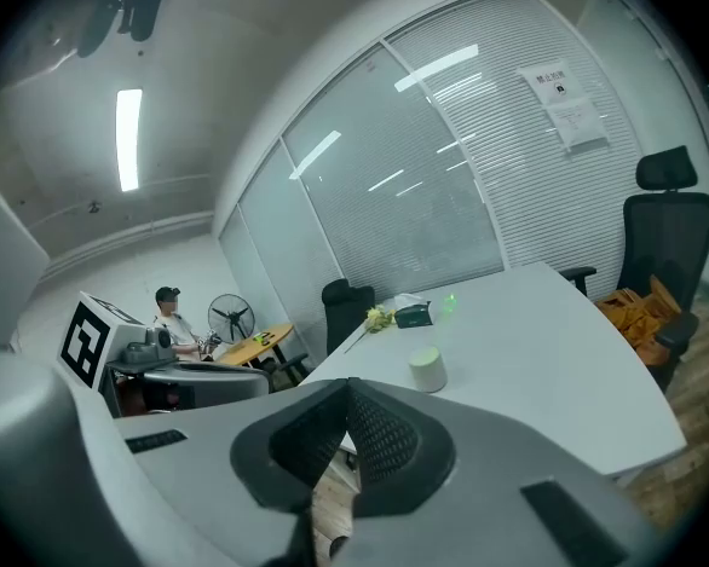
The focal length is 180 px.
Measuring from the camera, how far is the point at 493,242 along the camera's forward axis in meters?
0.84

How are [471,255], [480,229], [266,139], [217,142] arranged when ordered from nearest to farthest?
[480,229] < [471,255] < [266,139] < [217,142]

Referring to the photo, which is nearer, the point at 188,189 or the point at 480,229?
the point at 480,229

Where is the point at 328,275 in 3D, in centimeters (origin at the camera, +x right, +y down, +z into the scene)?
(-22.1, -7.3, 154.1)

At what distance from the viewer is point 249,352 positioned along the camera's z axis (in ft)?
4.52

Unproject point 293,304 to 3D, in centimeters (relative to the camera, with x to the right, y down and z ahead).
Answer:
(-68.5, 23.0, 197.8)

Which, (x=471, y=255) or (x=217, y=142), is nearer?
(x=471, y=255)

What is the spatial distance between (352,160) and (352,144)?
0.11m

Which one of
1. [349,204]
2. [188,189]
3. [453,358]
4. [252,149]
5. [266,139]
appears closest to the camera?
[453,358]

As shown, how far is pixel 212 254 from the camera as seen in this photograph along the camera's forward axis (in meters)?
2.55

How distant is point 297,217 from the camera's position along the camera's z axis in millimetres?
1509

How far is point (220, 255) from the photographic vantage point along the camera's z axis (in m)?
2.63

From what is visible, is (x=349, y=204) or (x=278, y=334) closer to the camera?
(x=349, y=204)

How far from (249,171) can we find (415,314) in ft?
6.92

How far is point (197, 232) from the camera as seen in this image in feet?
8.02

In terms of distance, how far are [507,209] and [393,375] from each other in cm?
95.8

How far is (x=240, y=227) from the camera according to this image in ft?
6.87

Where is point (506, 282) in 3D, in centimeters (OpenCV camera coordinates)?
(70.1, -1.0, 71.1)

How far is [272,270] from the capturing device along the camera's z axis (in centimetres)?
197.2

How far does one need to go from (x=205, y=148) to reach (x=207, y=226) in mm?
1305

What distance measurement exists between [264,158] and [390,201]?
135.0 centimetres

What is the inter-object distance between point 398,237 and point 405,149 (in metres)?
0.53

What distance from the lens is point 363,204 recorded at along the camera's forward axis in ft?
3.83
